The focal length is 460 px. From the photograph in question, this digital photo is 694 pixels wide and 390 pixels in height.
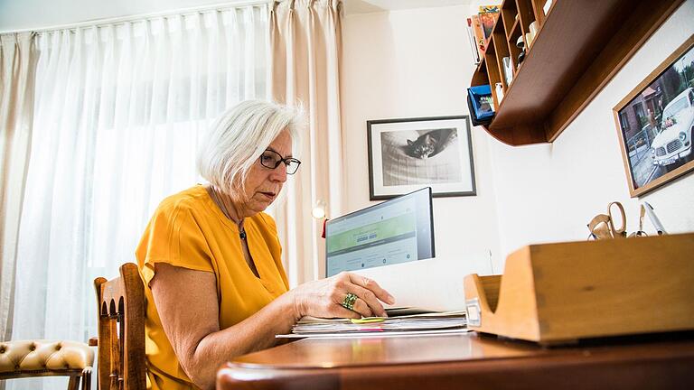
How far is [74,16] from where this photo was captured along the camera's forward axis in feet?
9.45

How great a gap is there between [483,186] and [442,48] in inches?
33.6

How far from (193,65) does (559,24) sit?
223 centimetres

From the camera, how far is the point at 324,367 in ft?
0.86

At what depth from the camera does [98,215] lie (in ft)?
8.65

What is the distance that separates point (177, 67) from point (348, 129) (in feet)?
3.77

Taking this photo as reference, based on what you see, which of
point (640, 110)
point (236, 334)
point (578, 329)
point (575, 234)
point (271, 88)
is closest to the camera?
point (578, 329)

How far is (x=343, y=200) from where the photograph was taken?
2414 mm

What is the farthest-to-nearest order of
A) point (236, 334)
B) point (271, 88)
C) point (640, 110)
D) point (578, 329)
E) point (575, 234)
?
point (271, 88) > point (575, 234) > point (640, 110) > point (236, 334) > point (578, 329)

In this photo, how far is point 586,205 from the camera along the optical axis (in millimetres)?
1477

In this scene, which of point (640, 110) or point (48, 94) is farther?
point (48, 94)

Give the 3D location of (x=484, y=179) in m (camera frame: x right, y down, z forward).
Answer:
(0.74, -0.09, 2.46)

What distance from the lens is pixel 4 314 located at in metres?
2.54

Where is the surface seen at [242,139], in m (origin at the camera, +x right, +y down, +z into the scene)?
(-0.26, -0.14, 1.16)

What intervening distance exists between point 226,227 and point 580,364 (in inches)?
36.1

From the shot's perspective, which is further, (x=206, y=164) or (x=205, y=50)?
(x=205, y=50)

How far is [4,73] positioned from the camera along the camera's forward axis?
2.89 metres

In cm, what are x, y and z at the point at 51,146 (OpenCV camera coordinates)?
(-180, -29, 279)

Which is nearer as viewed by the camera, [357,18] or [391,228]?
[391,228]

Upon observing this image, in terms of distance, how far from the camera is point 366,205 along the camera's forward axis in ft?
8.16

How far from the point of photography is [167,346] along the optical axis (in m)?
0.96

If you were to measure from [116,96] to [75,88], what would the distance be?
0.29 m

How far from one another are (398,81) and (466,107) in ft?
1.37
